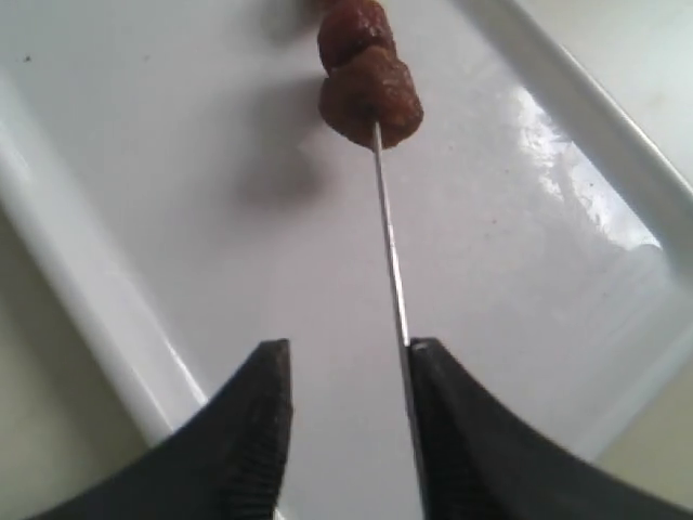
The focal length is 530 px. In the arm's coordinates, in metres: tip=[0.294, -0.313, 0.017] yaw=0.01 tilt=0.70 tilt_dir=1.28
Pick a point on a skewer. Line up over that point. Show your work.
Skewer: pixel (388, 230)
Where the gripper would land: (318, 383)
Offset right in the image ≈ 0.022 m
Offset up in the image ≈ 0.049 m
Image right, in the arm's axes = (cos(yaw), sin(yaw)) = (cos(0.01), sin(0.01)) = (1.000, 0.010)
Image up, in the arm's axes = (-sin(yaw), cos(yaw)) = (-0.010, 1.000)
Move = offset right × image right + offset up × image up = 0.022 × (1.000, 0.010) + 0.049 × (-0.010, 1.000) = (0.022, 0.049) m
Goal = tip + move = (0.294, -0.313) + (0.022, 0.049) = (0.316, -0.264) m
Length of the move = √(0.022² + 0.049²) = 0.054 m
Already lined up (within 0.02 m)? 0.054 ≥ 0.02, so no
